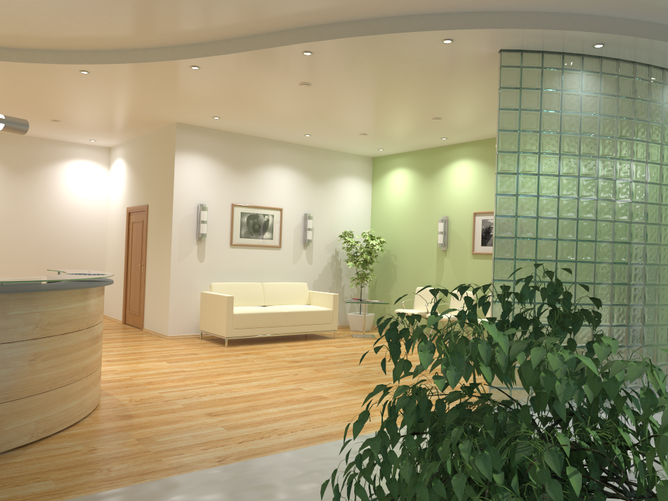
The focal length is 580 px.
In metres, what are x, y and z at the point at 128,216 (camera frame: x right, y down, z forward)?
(-3.71, -0.62, 10.47)

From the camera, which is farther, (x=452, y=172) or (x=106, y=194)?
(x=106, y=194)

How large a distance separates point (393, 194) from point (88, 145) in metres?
5.95

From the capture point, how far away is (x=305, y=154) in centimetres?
1047

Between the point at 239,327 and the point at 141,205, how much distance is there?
122 inches

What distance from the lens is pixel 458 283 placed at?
9.69 m

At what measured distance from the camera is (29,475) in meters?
3.45

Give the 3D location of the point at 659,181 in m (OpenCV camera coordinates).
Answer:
(3.22, -0.68, 5.73)

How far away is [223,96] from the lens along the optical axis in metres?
7.38

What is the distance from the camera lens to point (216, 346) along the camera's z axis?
8420mm

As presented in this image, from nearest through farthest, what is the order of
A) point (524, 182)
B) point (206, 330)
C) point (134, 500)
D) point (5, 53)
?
1. point (134, 500)
2. point (524, 182)
3. point (5, 53)
4. point (206, 330)

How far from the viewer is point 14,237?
10429 millimetres

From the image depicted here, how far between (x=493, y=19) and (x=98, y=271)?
4.32 meters

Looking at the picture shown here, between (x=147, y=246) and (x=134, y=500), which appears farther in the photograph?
(x=147, y=246)

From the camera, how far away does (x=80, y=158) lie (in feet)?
36.4

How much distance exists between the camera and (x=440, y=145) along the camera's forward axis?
10.1 meters

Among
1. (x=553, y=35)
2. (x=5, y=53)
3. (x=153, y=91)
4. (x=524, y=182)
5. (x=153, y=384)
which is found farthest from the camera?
(x=153, y=91)

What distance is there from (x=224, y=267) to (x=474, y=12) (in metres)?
5.92

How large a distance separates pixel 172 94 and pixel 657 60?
5470 millimetres

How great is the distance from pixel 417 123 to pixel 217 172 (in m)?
3.29

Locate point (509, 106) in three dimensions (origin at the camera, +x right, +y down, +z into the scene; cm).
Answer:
(164, -134, 540)

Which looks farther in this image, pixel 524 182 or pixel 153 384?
pixel 153 384

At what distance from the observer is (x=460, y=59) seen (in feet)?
18.6
